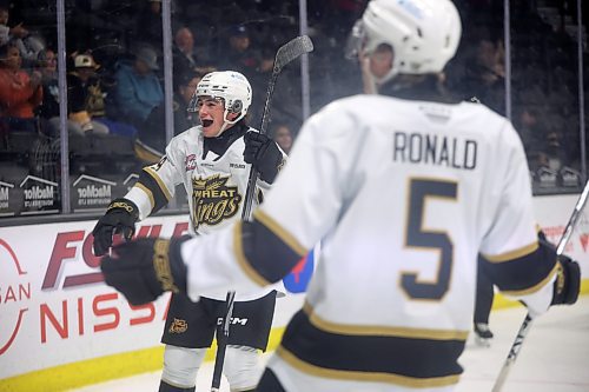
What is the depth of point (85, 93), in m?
8.785
